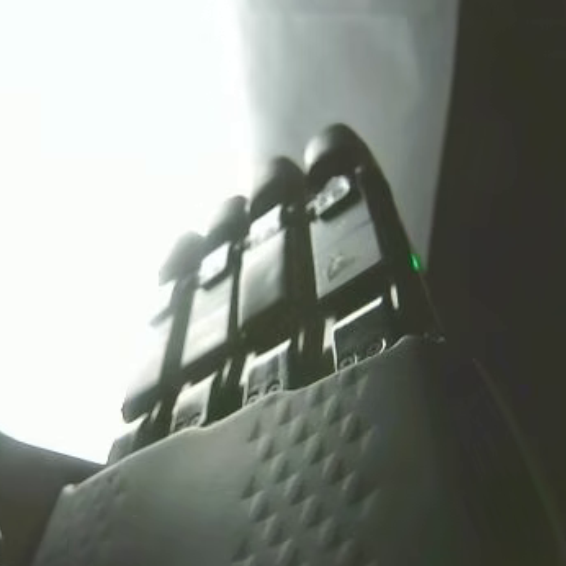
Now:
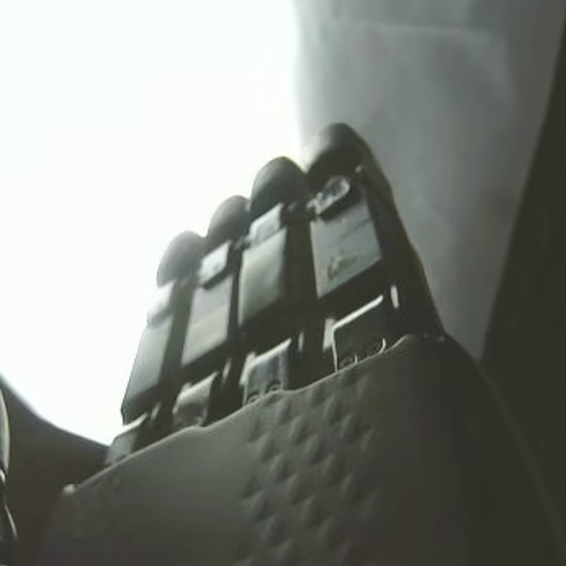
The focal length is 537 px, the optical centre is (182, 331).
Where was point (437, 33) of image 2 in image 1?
[348, 20]
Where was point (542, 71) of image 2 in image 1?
[445, 53]
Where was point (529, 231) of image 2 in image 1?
[445, 207]
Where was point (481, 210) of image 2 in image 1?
[401, 189]
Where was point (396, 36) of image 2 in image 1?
[312, 24]
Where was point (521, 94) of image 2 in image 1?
[427, 75]
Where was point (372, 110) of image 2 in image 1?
[295, 97]
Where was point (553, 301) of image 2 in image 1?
[473, 274]
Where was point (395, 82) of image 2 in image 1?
[313, 69]
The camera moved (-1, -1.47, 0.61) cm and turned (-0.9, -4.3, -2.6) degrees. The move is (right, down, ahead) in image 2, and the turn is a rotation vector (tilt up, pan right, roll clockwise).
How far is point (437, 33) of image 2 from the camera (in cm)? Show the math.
Match in image 1: (348, 20)
Lens distortion: small
With the camera's turn undone = (348, 20) rotated by (0.9, 4.3, 2.6) degrees = (410, 9)
Parallax in x = 410 - 437 = -27 px
Pixels from centre = 410 - 182 = 228 px
Depth = (focal length * move right - pixels from centre * move ahead) / parallax = (537 * (-1) - 228 * 0.61) / (-27) = (-537 - 139.08) / (-27) = -676.08 / (-27) = 25.0 cm
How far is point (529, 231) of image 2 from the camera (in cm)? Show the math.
Match in image 1: (445, 207)
Lens distortion: small
With the camera's turn undone = (445, 207) rotated by (0.9, 4.3, 2.6) degrees = (504, 206)
Parallax in x = 504 - 529 = -25 px
Pixels from centre = 504 - 182 = 322 px
Depth = (focal length * move right - pixels from centre * move ahead) / parallax = (537 * (-1) - 322 * 0.61) / (-25) = (-537 - 196.42) / (-25) = -733.42 / (-25) = 29.3 cm
